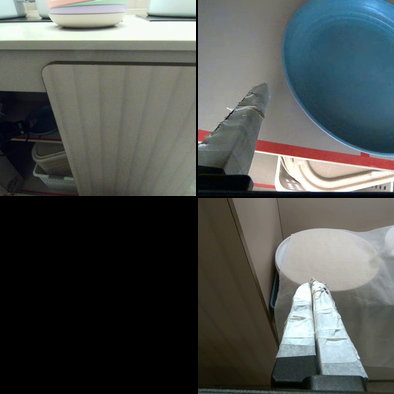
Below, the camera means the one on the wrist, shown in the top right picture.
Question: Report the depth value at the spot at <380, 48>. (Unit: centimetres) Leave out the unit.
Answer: 21.2

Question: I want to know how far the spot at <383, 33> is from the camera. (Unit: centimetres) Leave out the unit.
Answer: 22.0

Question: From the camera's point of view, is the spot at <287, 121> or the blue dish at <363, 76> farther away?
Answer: blue dish at <363, 76>

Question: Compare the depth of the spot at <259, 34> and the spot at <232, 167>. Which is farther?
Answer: spot at <259, 34>

